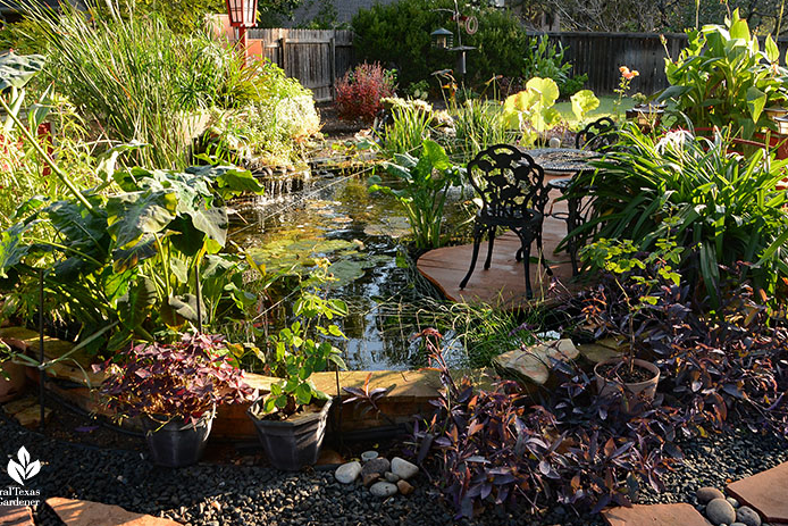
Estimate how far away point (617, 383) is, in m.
2.360
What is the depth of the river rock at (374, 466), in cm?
225.0
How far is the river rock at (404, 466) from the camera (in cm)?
221.4
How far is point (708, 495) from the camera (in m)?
2.137
